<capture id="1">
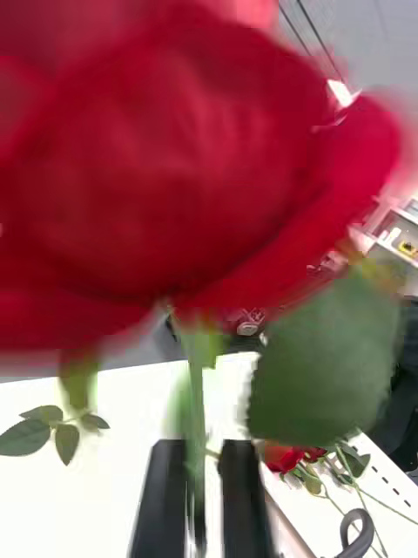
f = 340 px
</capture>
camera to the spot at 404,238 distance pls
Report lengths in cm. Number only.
547.1

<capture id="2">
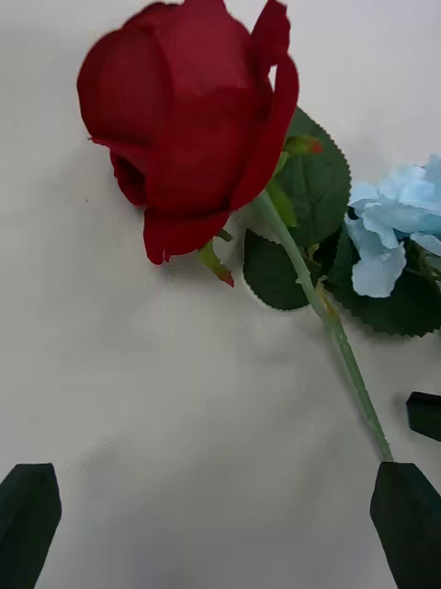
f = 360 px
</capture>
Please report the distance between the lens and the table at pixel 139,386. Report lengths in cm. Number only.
15.8

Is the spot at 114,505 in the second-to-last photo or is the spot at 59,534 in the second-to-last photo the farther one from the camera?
spot at 114,505 in the second-to-last photo

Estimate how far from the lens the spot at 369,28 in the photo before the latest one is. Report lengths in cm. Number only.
325.3

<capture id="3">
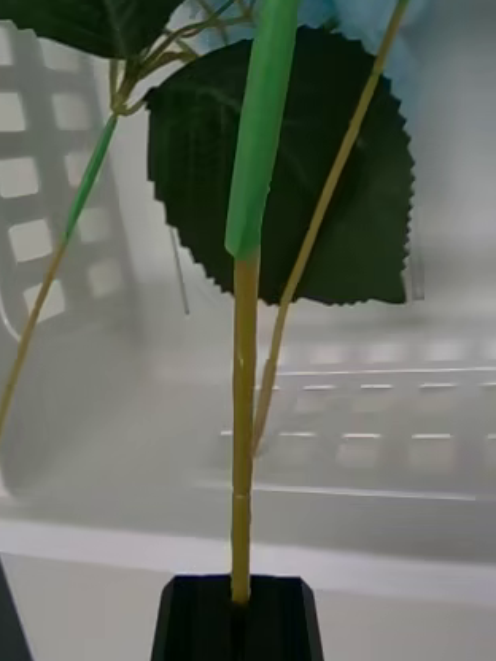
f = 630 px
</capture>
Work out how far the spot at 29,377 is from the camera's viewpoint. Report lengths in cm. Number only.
24.8

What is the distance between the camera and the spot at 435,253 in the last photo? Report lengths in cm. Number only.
25.6

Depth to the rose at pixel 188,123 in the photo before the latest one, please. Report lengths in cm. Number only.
10.6

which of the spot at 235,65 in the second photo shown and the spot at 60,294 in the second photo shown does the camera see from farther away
spot at 60,294 in the second photo shown

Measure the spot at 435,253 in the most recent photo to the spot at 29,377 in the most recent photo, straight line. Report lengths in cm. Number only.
17.1

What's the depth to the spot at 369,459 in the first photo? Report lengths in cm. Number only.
70.5

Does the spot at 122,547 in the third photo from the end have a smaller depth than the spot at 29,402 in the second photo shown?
no

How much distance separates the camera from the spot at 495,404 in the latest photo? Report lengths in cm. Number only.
24.0

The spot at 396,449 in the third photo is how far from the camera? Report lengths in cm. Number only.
22.8

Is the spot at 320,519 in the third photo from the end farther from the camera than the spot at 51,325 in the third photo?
yes

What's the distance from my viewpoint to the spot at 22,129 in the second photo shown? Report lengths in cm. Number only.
14.7

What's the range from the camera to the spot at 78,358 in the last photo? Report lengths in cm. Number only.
27.2

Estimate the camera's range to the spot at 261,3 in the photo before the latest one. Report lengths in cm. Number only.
20.1

